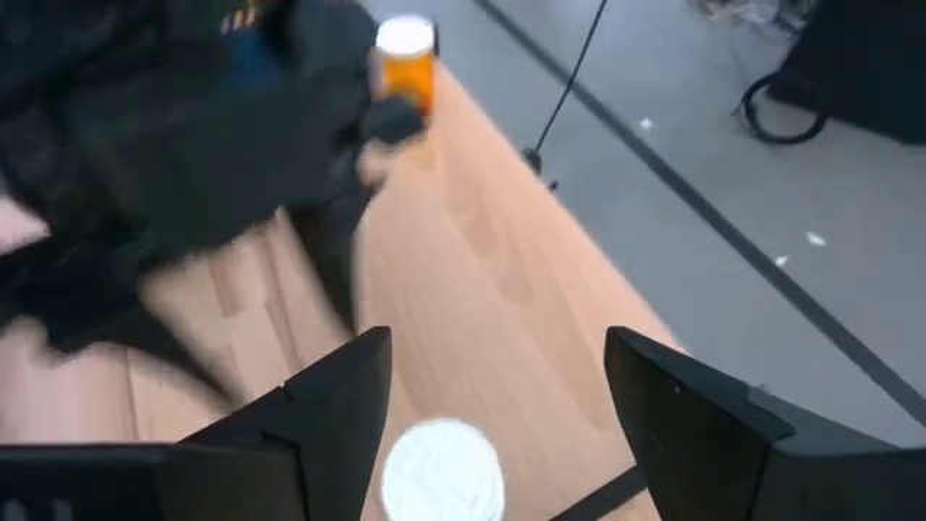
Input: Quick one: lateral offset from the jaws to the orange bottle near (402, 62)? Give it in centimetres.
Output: The arm's lateral step to align the jaws with the orange bottle near (402, 62) is 5.7 cm to the left.
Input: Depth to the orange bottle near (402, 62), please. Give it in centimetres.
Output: Seen from the camera, the orange bottle near (402, 62) lies at a depth of 37.4 cm.
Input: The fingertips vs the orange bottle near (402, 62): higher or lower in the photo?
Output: The fingertips are lower in the photo.
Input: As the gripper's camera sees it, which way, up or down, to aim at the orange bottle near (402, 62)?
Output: In the gripper's camera frame, the direction toward the orange bottle near (402, 62) is up.
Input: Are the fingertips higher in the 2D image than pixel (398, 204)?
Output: No.
